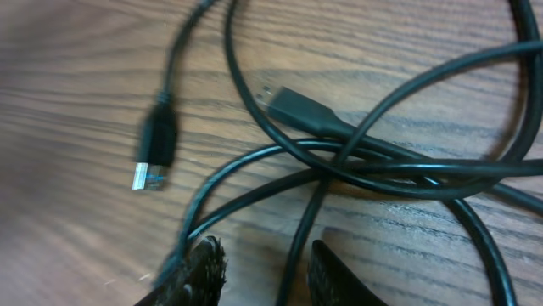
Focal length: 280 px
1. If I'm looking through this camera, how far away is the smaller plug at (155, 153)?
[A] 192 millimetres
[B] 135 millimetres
[B] 135 millimetres
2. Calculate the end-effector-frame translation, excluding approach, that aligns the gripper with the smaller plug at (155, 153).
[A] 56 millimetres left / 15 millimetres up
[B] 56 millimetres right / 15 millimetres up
[A] 56 millimetres left / 15 millimetres up
